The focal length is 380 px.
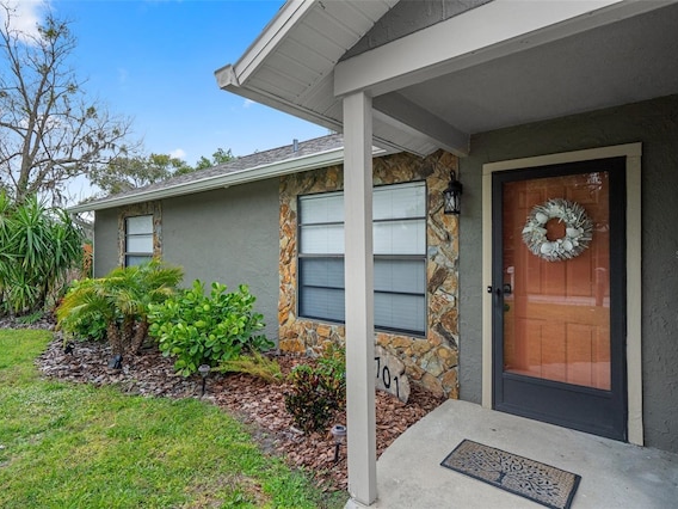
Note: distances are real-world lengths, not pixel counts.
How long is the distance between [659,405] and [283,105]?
3418mm

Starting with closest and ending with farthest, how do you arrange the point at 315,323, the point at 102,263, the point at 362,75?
the point at 362,75 < the point at 315,323 < the point at 102,263

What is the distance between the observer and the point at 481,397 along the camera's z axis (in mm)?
3572

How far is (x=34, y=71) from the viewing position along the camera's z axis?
1328cm

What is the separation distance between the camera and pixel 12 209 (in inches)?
305

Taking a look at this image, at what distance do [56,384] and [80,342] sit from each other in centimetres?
193

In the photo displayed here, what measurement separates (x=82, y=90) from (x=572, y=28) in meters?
17.3

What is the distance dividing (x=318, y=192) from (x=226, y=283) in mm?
2391

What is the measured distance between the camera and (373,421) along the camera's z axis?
7.10 feet

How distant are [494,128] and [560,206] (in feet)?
2.97

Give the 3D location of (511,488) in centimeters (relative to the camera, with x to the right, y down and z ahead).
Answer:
(105, 142, 233)

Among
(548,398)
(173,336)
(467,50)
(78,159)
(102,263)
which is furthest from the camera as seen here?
(78,159)

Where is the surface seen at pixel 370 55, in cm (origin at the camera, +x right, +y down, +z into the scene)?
(17, -110, 211)

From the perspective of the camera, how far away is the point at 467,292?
3.68 m

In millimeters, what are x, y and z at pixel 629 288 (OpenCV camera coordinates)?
(2192, 256, 2897)

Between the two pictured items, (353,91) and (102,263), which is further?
(102,263)

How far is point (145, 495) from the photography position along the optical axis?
7.52 feet

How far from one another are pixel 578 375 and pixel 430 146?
92.4 inches

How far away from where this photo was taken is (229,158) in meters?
24.0

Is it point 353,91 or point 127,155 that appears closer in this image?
point 353,91

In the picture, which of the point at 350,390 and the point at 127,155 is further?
the point at 127,155

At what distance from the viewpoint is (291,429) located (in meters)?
3.08

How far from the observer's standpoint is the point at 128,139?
16.0 m
